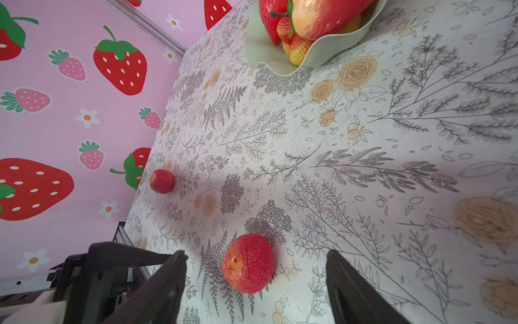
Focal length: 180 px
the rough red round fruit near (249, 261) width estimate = 5.1cm
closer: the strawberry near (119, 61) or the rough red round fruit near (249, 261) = the rough red round fruit
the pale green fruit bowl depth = 25.9cm
